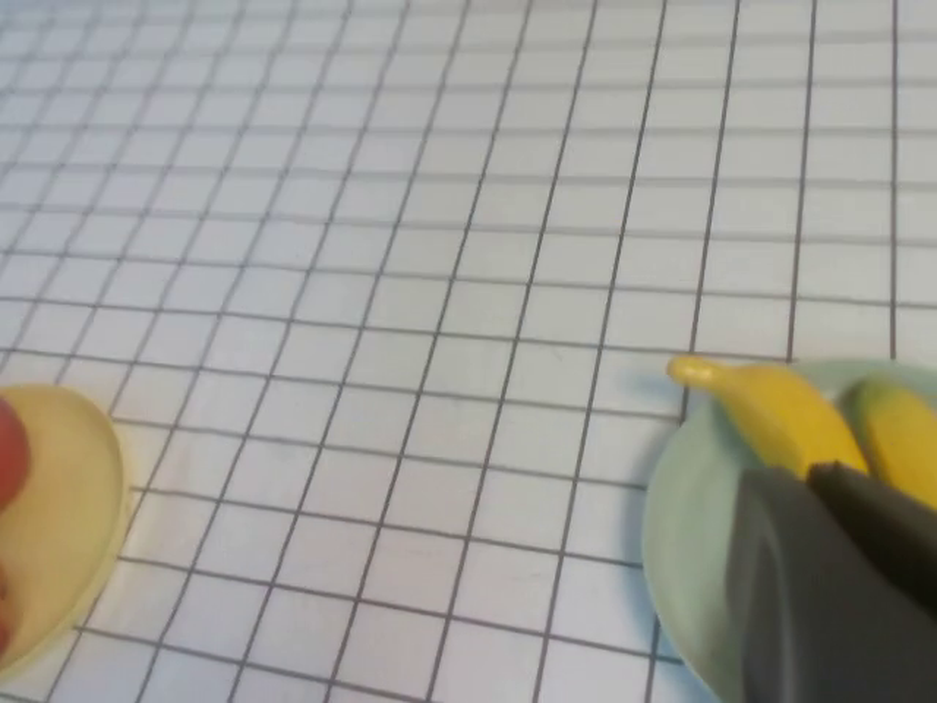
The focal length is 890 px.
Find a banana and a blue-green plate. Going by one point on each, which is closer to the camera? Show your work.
Banana: pixel (795, 431), depth ≈ 39.7 cm
Blue-green plate: pixel (704, 460), depth ≈ 44.1 cm
Compare the depths: 39.7 < 44.1
Closer: banana
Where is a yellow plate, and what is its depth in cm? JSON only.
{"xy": [63, 526], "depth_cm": 52.4}
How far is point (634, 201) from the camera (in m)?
0.550
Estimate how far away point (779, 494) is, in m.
0.105
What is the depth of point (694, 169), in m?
0.551
